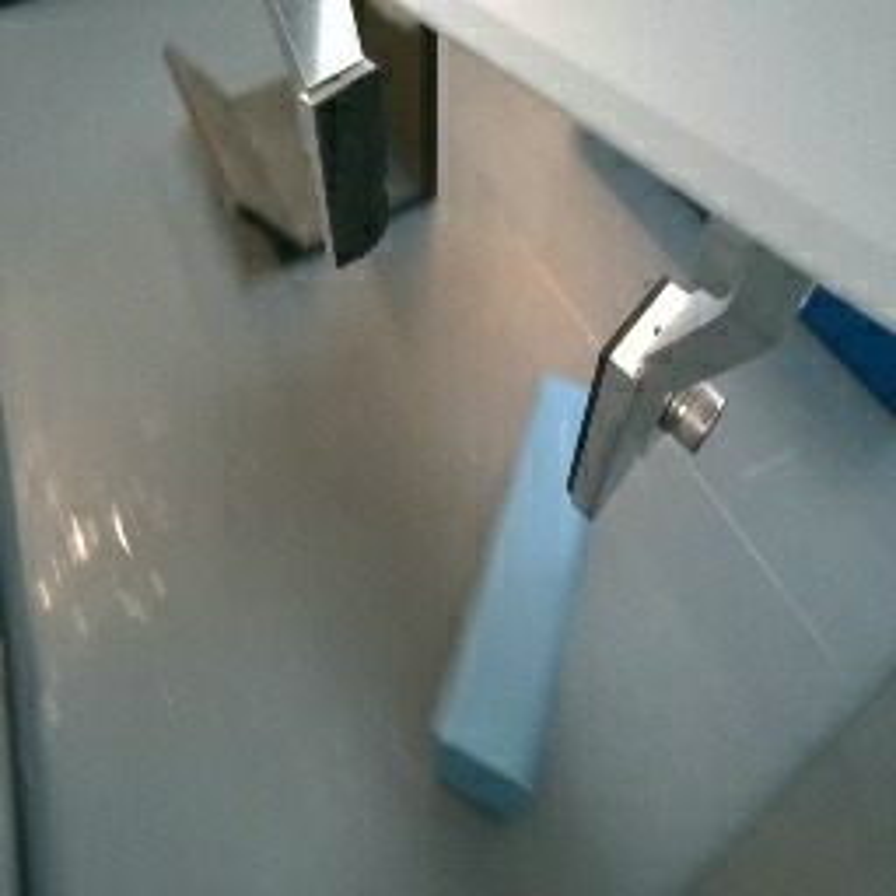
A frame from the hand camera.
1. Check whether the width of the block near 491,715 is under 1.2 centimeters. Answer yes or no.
no
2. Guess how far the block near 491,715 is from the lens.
The depth of the block near 491,715 is 14.3 centimeters.
